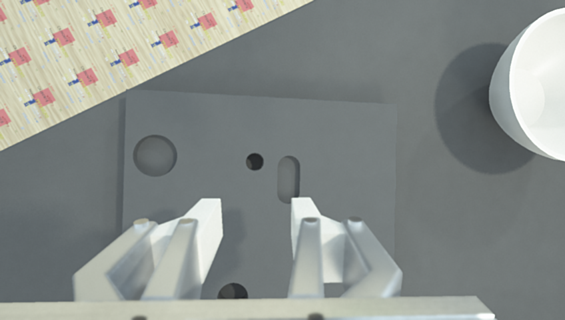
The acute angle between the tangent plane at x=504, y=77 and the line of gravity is 11°.
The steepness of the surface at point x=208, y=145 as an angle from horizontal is 0°.
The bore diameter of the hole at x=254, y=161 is 1 cm.
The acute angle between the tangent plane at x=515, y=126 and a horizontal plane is 78°.
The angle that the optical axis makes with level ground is 83°.
